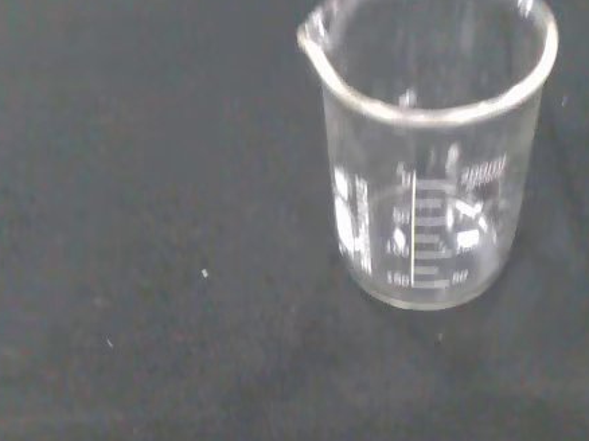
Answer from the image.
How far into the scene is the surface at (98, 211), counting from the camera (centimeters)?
33.0 cm.
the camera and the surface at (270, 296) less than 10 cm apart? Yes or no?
No.
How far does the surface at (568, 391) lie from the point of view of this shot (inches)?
10.3 in.
